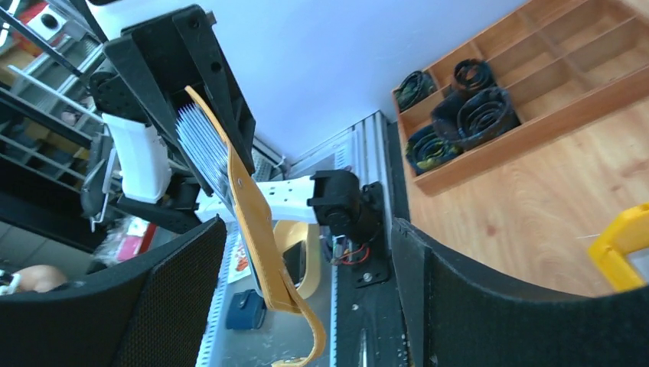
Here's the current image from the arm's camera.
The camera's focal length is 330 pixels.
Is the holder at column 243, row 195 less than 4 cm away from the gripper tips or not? No
